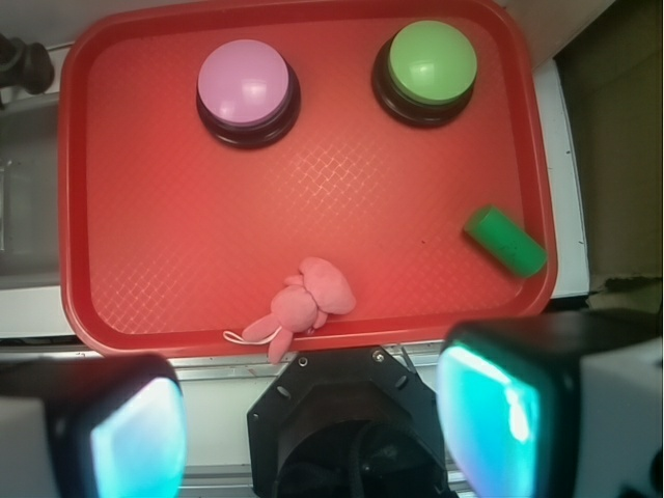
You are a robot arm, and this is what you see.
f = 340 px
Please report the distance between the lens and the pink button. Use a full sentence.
The range from the camera to the pink button is 25.6 cm.
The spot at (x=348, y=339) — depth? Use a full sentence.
The spot at (x=348, y=339) lies at roughly 26.1 cm from the camera.
